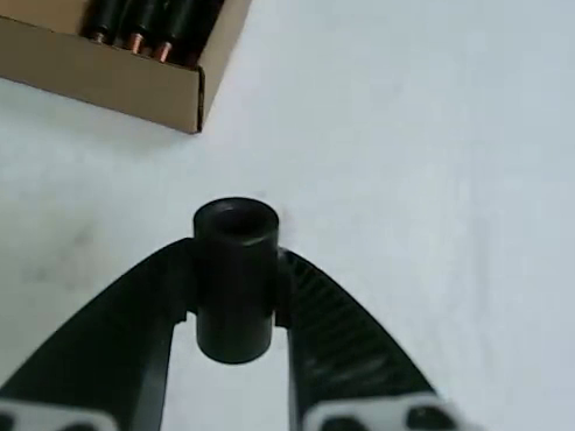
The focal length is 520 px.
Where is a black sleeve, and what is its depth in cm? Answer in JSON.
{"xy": [237, 253], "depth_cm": 12.3}
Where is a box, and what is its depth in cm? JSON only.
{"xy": [46, 77], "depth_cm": 30.0}
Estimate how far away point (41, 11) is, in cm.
34.7
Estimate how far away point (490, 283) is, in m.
0.29
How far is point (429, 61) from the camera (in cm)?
36.6
